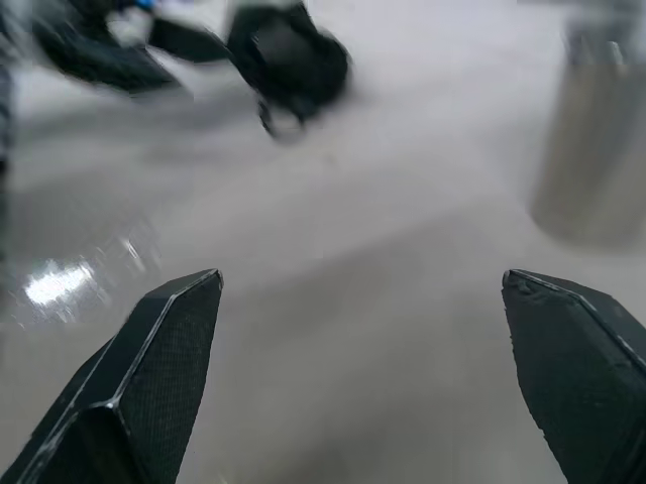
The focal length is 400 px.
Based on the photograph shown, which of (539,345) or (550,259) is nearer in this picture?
(539,345)

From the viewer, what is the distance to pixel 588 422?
0.215ft

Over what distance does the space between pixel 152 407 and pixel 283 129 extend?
242 mm

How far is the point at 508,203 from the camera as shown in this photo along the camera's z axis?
195 millimetres

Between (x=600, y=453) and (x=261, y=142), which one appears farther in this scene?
(x=261, y=142)

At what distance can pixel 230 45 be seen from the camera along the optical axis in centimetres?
29.0

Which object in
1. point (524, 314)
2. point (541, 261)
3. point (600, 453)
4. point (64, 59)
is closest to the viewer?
point (600, 453)

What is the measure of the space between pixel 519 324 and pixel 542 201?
0.122m

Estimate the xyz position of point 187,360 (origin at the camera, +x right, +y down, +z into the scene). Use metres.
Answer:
(-0.025, 0.023, 0.077)

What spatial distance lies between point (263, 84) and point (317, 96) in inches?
1.63

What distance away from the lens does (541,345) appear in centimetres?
8.1

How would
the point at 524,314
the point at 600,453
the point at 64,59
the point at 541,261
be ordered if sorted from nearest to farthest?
the point at 600,453 < the point at 524,314 < the point at 541,261 < the point at 64,59

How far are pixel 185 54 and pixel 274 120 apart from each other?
0.263 ft

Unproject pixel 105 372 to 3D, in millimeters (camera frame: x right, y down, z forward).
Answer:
(-32, 19, 60)

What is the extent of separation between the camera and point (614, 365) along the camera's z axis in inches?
2.41

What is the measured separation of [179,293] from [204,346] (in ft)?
0.054

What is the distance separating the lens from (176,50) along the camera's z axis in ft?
0.942

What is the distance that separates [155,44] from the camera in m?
0.284

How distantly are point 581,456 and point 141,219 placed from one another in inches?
8.75

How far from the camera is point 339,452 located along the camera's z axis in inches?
3.77

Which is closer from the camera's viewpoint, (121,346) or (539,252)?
(121,346)

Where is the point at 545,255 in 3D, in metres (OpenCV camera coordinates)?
(0.096, 0.005, 0.166)

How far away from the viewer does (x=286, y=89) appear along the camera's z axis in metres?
0.298
